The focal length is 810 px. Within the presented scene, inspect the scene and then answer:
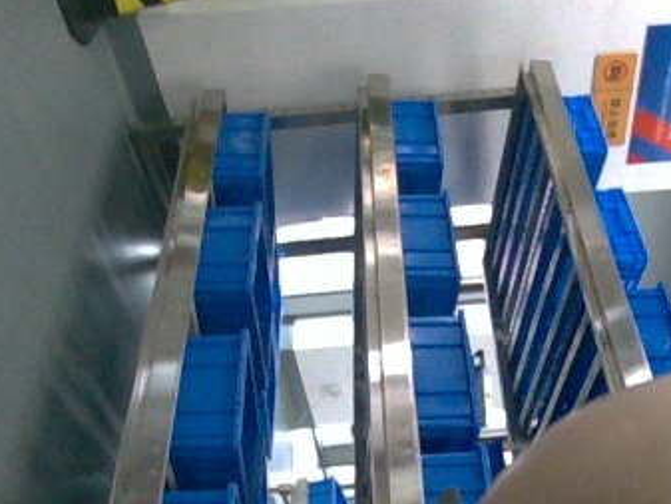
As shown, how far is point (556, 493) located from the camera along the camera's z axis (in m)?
0.077

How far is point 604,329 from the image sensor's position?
1836 millimetres

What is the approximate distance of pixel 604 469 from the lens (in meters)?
0.076

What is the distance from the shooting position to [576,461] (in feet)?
0.258

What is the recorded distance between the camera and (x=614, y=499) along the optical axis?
0.238 feet
